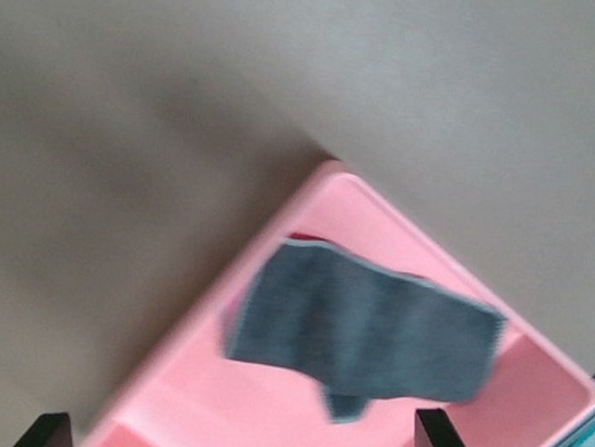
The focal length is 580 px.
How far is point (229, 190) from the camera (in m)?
0.459
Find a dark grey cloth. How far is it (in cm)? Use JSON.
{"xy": [373, 331], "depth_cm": 47.1}
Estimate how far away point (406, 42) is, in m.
0.427
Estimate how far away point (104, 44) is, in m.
0.429
